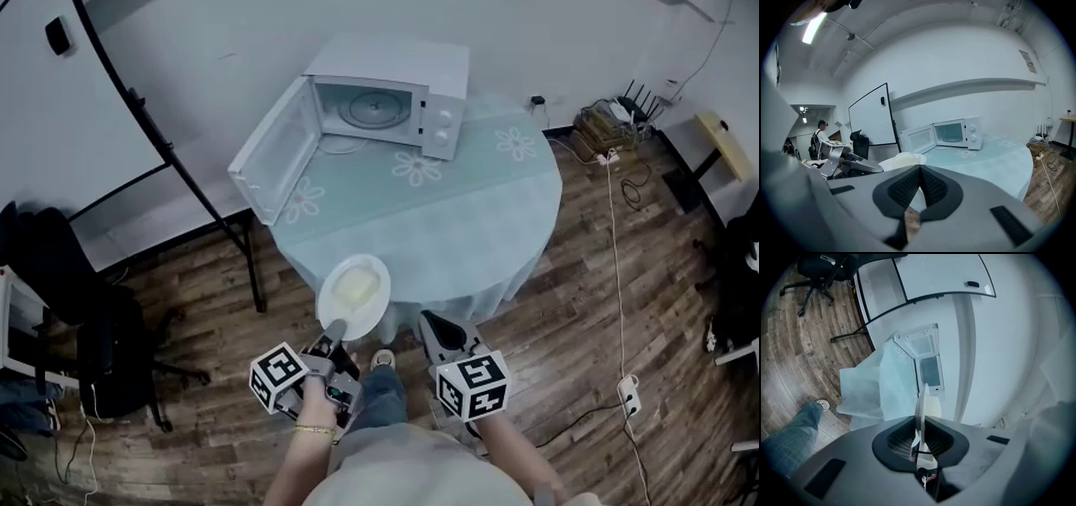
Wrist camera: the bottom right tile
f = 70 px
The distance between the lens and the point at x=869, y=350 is 102 centimeters.
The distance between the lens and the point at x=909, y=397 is 52 centimeters.
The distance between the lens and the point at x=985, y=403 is 123 centimeters.
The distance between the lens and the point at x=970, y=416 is 152 centimeters.
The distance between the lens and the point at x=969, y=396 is 115 centimeters.
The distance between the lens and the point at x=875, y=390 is 26 centimeters.
